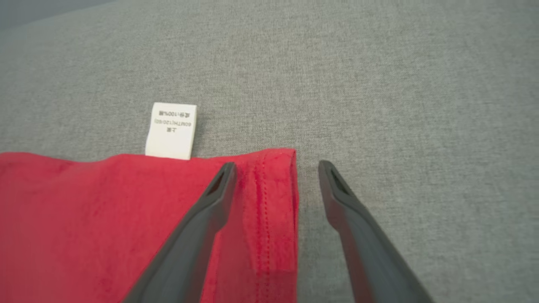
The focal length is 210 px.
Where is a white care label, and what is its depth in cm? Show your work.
Pixel: (171, 134)
Edge pixels: (168, 157), (174, 103)
Size in the image = √((174 − 168)² + (157 − 103)²) = 54 px
Real size ≈ 3.1 cm
Depth = focal length × real size / size in the image = 210 × 3.1 / 54 = 12.1 cm
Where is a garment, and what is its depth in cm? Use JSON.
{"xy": [92, 213], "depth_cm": 11.0}
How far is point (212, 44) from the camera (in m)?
0.151
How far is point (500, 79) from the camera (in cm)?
12.2
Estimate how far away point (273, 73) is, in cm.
13.6
